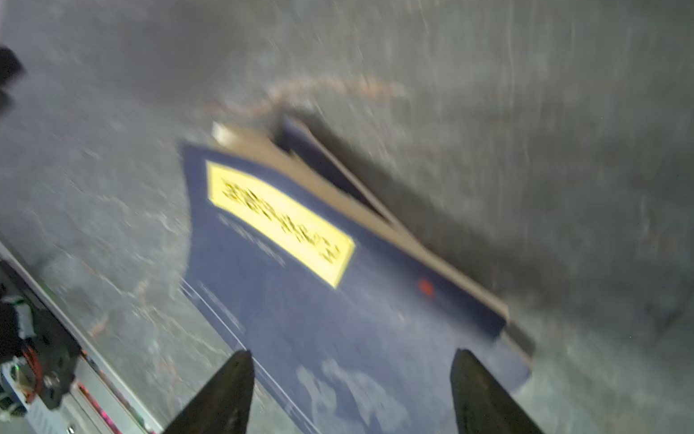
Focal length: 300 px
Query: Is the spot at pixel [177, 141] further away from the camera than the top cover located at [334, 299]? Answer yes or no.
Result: Yes.
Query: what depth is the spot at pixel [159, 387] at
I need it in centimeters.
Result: 27.2 centimeters.
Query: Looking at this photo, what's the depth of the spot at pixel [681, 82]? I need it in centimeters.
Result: 12.8 centimeters.
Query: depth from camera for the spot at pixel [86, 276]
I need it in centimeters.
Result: 31.9 centimeters.
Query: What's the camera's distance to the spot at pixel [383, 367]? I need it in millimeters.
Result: 164 millimeters.
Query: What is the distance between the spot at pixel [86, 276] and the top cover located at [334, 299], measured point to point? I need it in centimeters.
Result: 30.1 centimeters.
